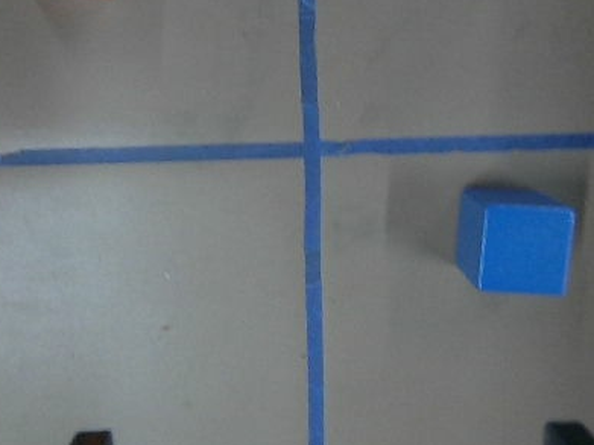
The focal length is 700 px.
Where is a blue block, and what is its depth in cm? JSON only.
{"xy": [517, 233], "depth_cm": 38.3}
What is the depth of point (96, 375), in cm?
44.9
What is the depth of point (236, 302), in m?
0.44
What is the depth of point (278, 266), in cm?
43.7
